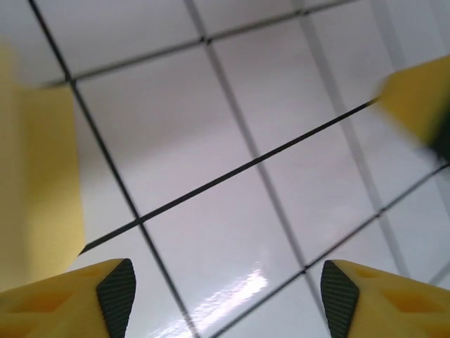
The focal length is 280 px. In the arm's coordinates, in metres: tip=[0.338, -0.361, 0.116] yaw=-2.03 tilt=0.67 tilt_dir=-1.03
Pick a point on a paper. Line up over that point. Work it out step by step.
Paper: pixel (38, 190)
Where the gripper would land: (165, 233)
Offset right in the image ≈ -0.077 m
Offset up in the image ≈ 0.029 m
Image right, in the arm's axes = (cos(yaw), sin(yaw)) = (cos(-2.03), sin(-2.03)) = (-0.443, -0.896)
Image up, in the arm's axes = (-sin(yaw), cos(yaw)) = (0.896, -0.443)
Move = offset right × image right + offset up × image up = -0.077 × (-0.443, -0.896) + 0.029 × (0.896, -0.443) = (0.060, 0.056) m
Target = tip + move = (0.338, -0.361) + (0.060, 0.056) = (0.398, -0.305) m
Distance to move = √(0.060² + 0.056²) = 0.082 m
Lined up to begin with (within 0.02 m)? 0.082 ≥ 0.02, so no
